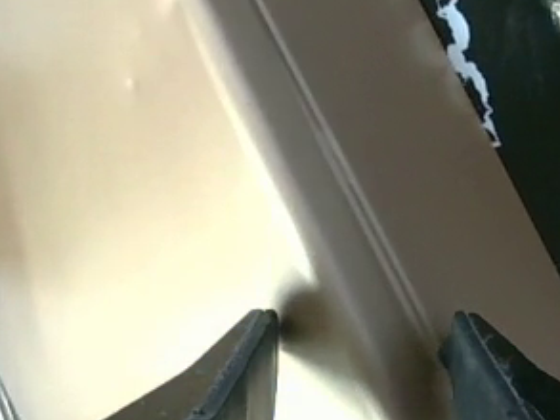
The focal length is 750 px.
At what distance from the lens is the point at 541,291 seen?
0.173 m

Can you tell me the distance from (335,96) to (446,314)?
50 mm

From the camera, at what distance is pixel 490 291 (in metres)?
0.161

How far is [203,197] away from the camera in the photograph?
158 millimetres

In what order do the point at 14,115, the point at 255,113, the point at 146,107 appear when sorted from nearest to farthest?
the point at 255,113 → the point at 146,107 → the point at 14,115

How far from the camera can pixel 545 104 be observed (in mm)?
169

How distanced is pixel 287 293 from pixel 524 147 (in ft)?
0.236

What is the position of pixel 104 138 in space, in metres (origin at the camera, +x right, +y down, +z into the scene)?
(-0.040, -0.016, 0.179)

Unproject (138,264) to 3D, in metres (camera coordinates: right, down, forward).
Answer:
(-0.033, 0.013, 0.185)

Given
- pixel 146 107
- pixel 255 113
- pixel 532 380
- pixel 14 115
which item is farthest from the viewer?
pixel 14 115

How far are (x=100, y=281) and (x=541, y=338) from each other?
113 mm

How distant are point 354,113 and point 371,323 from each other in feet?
0.145

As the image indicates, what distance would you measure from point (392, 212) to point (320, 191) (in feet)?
0.059

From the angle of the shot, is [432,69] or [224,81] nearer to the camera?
[224,81]

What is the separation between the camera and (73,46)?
17.6cm

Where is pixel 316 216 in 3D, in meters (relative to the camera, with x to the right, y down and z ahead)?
(0.007, 0.001, 0.140)

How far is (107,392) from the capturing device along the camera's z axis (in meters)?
0.220

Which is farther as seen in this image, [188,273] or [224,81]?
[188,273]

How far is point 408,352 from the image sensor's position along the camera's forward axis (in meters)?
0.142

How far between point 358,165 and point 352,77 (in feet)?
0.067

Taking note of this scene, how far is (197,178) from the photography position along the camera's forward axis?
0.517 ft

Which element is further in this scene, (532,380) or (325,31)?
(325,31)

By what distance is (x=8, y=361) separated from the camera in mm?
271
